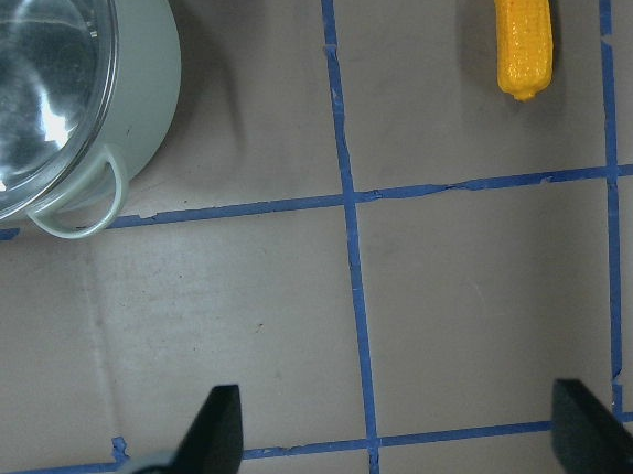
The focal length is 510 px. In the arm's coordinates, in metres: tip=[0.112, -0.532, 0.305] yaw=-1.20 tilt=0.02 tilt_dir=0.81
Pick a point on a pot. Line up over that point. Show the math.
Pot: at (62, 154)
Spot straight below the gripper: (372, 247)
Offset right in the image ≈ -0.199 m
Offset up in the image ≈ 0.084 m
Image right, in the arm's axes = (cos(yaw), sin(yaw)) = (cos(-1.20), sin(-1.20)) = (0.362, -0.932)
Image up, in the arm's axes = (-sin(yaw), cos(yaw)) = (0.932, 0.362)
Move = offset right × image right + offset up × image up = -0.199 × (0.362, -0.932) + 0.084 × (0.932, 0.362) = (0.006, 0.216) m
Target = tip + move = (0.112, -0.532) + (0.006, 0.216) = (0.118, -0.316) m
Length of the move = √(0.006² + 0.216²) = 0.216 m
Lined up to begin with (within 0.02 m)? 0.216 ≥ 0.02, so no
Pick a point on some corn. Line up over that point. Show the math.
Corn: at (525, 46)
Spot straight below the gripper: (372, 247)
Offset right in the image ≈ 0.121 m
Offset up in the image ≈ 0.164 m
Image right, in the arm's axes = (cos(yaw), sin(yaw)) = (cos(-1.20), sin(-1.20)) = (0.362, -0.932)
Image up, in the arm's axes = (-sin(yaw), cos(yaw)) = (0.932, 0.362)
Move = offset right × image right + offset up × image up = 0.121 × (0.362, -0.932) + 0.164 × (0.932, 0.362) = (0.197, -0.053) m
Target = tip + move = (0.112, -0.532) + (0.197, -0.053) = (0.309, -0.585) m
Length of the move = √(0.197² + (-0.053)²) = 0.204 m
Lined up to begin with (within 0.02 m)? 0.204 ≥ 0.02, so no
